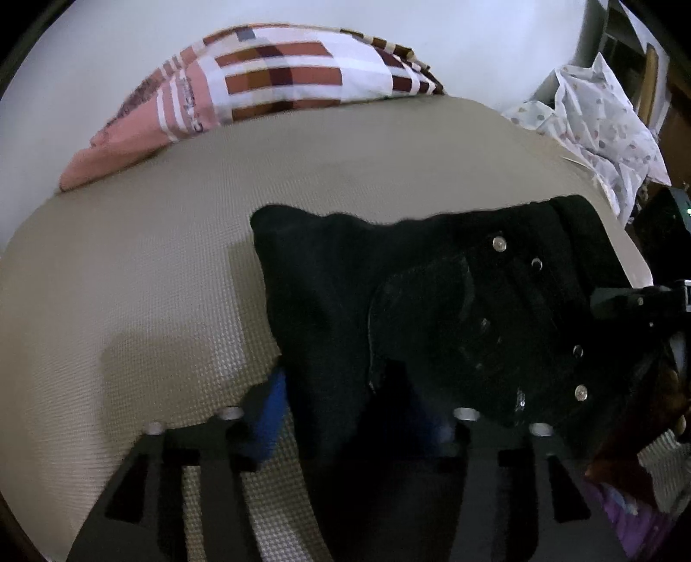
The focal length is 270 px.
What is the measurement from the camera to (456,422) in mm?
71

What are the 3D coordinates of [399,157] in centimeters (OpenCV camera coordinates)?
(5.7, -14.6, 25.7)

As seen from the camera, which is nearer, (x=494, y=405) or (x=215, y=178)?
(x=494, y=405)

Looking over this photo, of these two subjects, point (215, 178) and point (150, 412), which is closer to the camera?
point (150, 412)

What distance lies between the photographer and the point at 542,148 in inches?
14.69

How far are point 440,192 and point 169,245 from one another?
24.4cm

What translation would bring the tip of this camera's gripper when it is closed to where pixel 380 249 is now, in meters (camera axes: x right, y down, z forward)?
(0.019, -0.058, 0.010)

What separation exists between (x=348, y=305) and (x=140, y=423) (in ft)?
0.474

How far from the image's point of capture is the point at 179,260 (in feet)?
0.560

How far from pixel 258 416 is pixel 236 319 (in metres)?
0.089

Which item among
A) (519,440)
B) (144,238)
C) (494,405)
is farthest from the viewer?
(144,238)

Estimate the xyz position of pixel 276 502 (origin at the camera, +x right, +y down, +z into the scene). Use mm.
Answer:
(-35, 105, 99)

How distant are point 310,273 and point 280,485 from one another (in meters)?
0.108

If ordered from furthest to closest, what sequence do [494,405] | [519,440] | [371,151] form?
[371,151] → [494,405] → [519,440]

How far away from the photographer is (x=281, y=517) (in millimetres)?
95

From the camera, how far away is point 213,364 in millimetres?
135

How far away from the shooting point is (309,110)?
1.026 feet

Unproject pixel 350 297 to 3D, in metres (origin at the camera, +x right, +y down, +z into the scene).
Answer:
(0.002, 0.002, 0.124)

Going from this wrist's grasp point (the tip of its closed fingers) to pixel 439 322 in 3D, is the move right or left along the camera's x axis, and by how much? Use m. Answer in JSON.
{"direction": "right", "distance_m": 0.046}

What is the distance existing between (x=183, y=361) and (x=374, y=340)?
0.370ft

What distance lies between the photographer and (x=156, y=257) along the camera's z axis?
171mm

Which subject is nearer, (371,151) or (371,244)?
(371,244)

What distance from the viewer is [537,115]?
0.533 metres

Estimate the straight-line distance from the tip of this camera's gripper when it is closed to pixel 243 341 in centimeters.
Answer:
6.1

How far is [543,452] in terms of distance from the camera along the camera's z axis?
49 mm

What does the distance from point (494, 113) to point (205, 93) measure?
0.585 metres

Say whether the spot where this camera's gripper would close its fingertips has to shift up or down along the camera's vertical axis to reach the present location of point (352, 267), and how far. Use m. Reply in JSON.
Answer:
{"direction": "up", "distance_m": 0.047}
